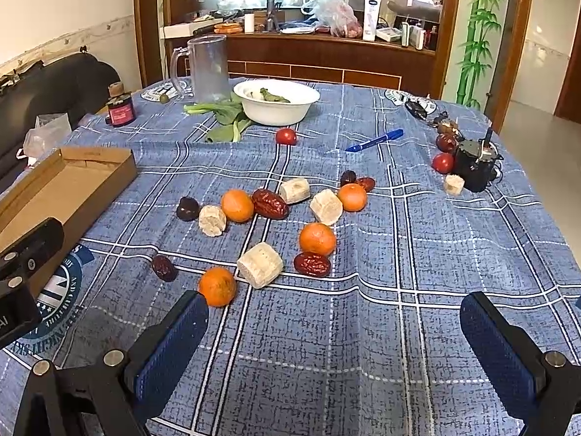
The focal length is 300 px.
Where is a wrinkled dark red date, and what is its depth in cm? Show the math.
Location: (309, 263)
Edge pixels: (294, 260), (330, 268)
Span in pixels = sqrt((330 - 294)^2 + (268 - 260)^2) = 37 px
Real span ≈ 3.2 cm
Distance from the camera = focal length * real span / span in pixels = 300 * 3.2 / 37 = 25.9 cm
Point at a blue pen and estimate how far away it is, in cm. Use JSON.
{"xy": [394, 134], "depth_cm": 50.3}
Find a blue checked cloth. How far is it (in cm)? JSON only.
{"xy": [345, 386], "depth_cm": 18.5}
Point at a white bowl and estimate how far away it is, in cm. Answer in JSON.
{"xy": [274, 114], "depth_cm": 47.3}
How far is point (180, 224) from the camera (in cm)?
30.3
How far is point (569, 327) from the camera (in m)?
0.202
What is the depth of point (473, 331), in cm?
9.0
